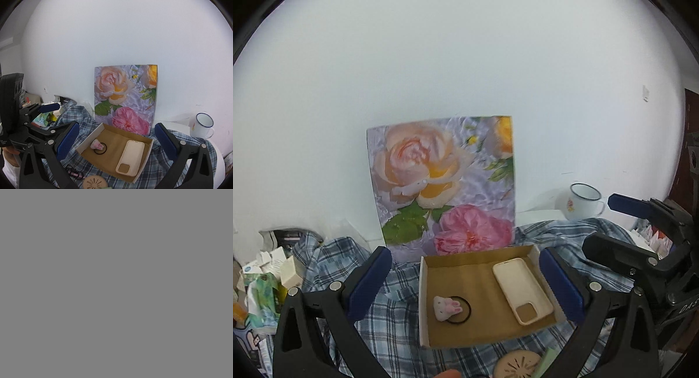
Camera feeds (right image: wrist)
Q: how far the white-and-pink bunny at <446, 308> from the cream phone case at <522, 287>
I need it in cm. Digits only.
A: 15.0
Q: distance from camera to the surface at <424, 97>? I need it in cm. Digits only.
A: 32.0
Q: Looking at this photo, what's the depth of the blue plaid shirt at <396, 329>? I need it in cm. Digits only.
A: 23.2
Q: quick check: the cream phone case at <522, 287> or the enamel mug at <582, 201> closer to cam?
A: cream phone case
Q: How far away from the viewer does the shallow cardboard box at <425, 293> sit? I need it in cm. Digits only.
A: 28.7
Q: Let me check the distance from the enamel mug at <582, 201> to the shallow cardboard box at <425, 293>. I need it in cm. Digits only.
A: 45.6
